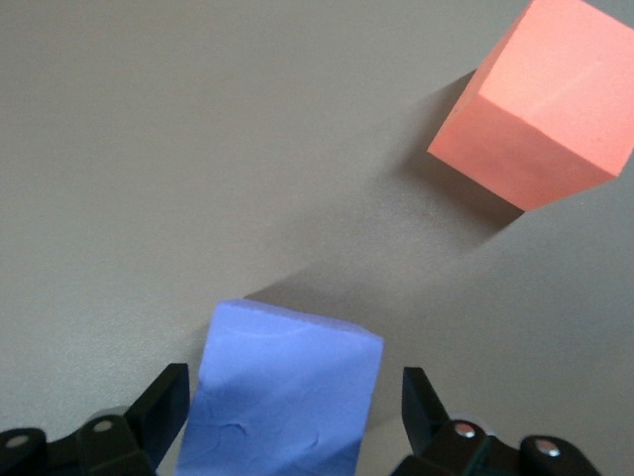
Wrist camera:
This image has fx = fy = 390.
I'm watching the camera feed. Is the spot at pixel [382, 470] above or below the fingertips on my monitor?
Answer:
below
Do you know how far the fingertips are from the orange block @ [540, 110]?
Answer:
14.7 centimetres
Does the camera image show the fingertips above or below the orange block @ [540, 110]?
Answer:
below
